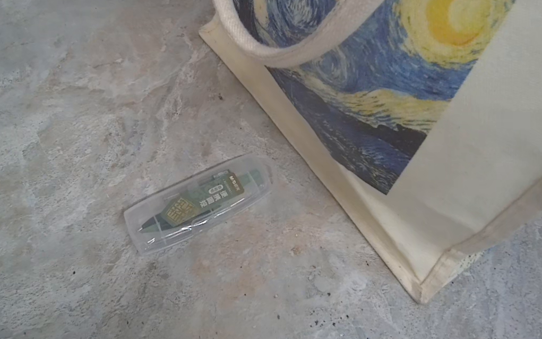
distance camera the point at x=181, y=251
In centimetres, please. roughly 28.6 cm
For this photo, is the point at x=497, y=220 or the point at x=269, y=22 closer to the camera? the point at x=497, y=220
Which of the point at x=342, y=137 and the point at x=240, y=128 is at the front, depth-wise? the point at x=342, y=137
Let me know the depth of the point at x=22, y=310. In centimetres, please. roughly 24.4 cm
